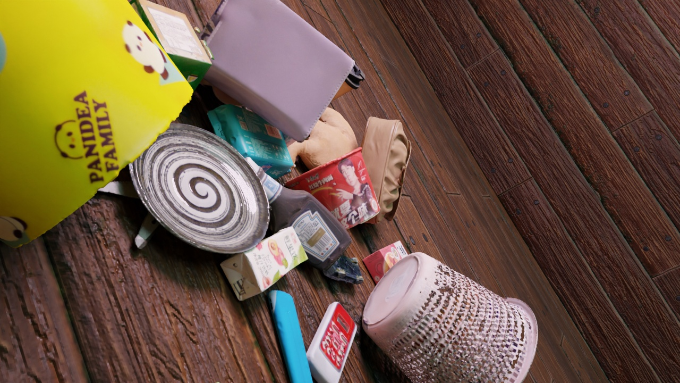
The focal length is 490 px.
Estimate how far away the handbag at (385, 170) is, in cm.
94.7
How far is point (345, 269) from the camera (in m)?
0.753
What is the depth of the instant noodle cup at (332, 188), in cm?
78.7
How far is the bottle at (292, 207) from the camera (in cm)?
68.8
